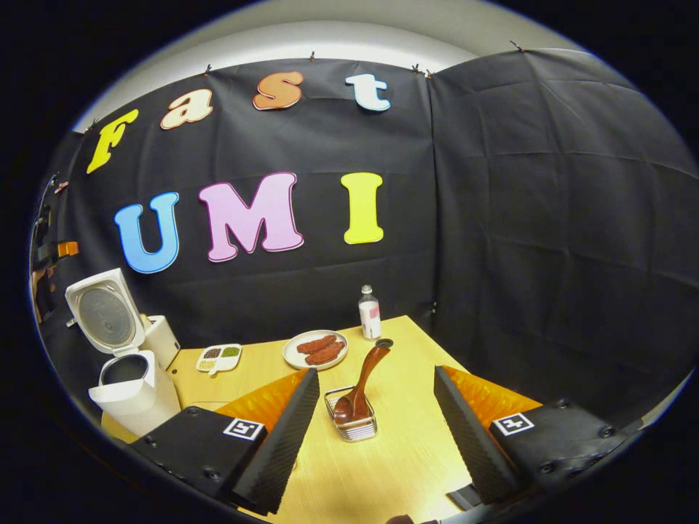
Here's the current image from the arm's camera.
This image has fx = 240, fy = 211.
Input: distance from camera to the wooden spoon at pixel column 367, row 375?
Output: 36.4cm from the camera.
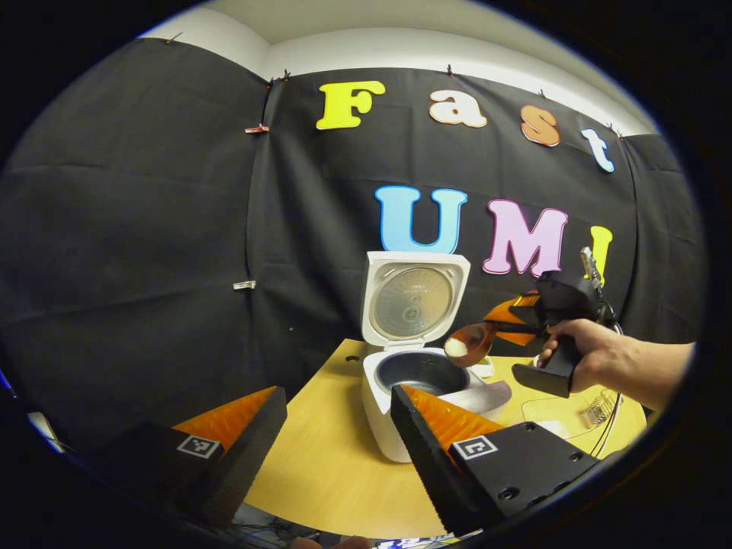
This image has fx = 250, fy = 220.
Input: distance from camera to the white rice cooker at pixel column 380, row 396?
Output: 38.9cm from the camera.
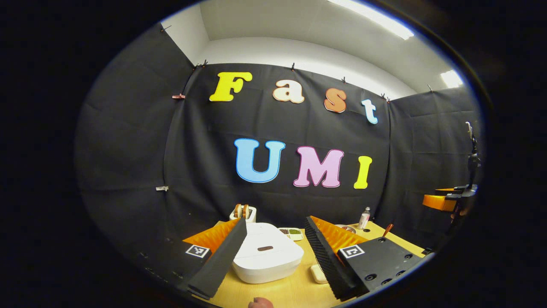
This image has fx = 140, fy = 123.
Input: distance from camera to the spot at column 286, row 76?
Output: 90.8cm from the camera.
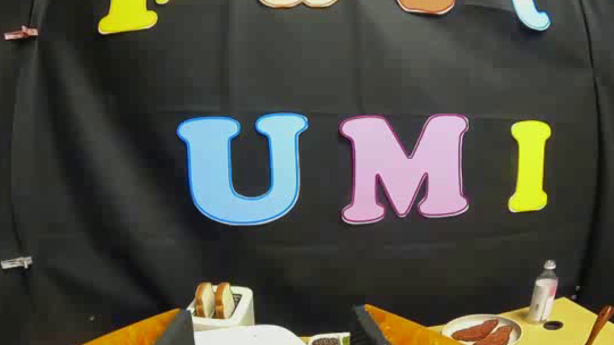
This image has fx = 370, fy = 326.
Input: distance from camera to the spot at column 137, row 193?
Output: 85.1cm from the camera.
